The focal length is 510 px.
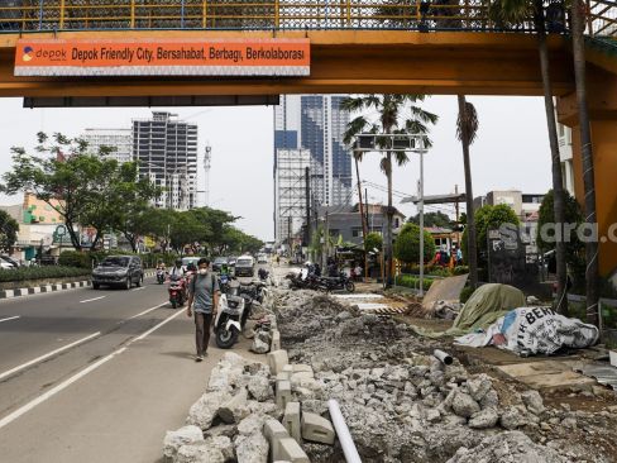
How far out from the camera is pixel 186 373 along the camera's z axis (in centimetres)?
731

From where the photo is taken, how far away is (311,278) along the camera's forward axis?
2332 centimetres

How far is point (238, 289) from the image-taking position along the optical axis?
41.5 feet

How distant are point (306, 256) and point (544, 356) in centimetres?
6300

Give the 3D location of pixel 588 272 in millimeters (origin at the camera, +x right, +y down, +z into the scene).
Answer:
(5284, 778, 9863)

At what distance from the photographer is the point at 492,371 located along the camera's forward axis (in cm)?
711

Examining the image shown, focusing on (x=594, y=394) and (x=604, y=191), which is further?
(x=604, y=191)

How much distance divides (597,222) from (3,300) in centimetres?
1968

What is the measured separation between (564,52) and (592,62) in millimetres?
793

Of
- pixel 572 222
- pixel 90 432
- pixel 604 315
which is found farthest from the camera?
pixel 572 222

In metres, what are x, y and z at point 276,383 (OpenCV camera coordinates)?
(-0.36, 1.69, 5.65)

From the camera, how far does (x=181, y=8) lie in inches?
446

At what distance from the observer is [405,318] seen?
14255 millimetres

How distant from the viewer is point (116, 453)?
4.27 meters

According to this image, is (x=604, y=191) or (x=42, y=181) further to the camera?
(x=42, y=181)

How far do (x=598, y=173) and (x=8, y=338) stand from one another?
12.9m

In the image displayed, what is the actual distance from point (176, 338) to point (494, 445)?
7.77 meters

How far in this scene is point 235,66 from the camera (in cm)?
1061

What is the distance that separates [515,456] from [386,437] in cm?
108

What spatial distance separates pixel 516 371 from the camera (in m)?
7.24

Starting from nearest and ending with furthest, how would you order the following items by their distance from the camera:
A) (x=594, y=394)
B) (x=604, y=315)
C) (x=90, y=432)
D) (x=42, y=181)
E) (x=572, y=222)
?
(x=90, y=432), (x=594, y=394), (x=604, y=315), (x=572, y=222), (x=42, y=181)

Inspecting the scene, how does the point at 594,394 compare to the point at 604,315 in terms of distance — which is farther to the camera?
the point at 604,315

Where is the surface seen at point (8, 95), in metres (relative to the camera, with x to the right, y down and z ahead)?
(-7.00, -3.17, 11.67)
